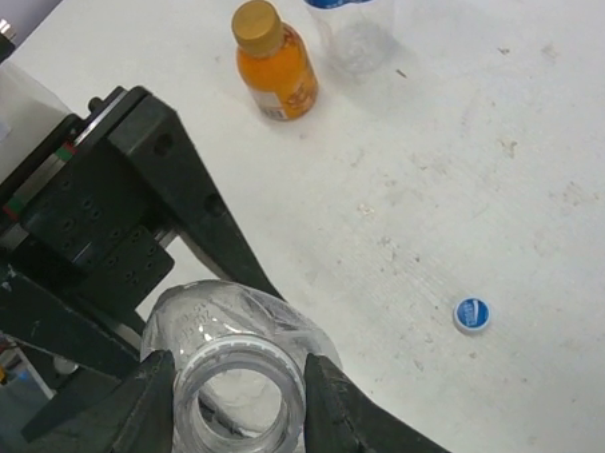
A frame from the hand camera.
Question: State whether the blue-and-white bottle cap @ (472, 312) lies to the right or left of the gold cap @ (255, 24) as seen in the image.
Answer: right

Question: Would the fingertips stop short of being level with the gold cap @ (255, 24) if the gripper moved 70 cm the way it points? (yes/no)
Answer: no

